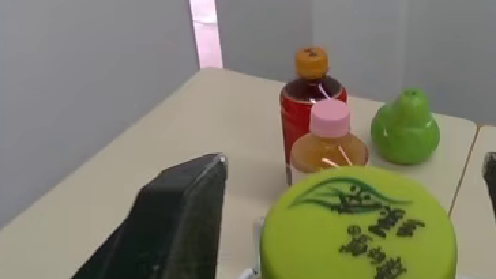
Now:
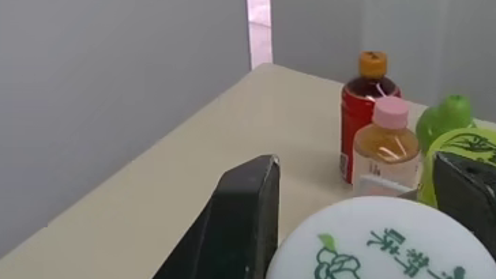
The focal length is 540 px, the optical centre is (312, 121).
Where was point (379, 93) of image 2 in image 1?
[322, 94]
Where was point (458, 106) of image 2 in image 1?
[414, 103]
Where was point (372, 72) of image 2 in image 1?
[311, 72]
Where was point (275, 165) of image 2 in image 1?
on the gripper
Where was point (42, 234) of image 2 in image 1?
out of view
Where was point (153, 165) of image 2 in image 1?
[78, 190]
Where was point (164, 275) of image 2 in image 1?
on the gripper
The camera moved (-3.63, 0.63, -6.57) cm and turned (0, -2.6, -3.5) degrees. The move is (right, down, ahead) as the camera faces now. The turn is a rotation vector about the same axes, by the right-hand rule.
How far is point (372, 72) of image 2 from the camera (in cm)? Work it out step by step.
In image 1: (311, 72)
Lens distortion: small
Without the rotation = (311, 72) rotated by (0, 2.6, 3.5) degrees = (339, 73)
Disparity in x = 339 - 372 = -33 px
Pixels from centre = 339 - 312 = 27 px
Depth = (focal length * move right - pixels from centre * move ahead) / disparity = (540 * (-3.63) - 27 * (-6.57)) / (-33) = (-1960.2 - (-177.39)) / (-33) = -1782.81 / (-33) = 54.0 cm
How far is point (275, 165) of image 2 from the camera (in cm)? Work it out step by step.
In image 1: it moves with the camera, so can't triangulate
Depth by eye ~ 9.3 cm
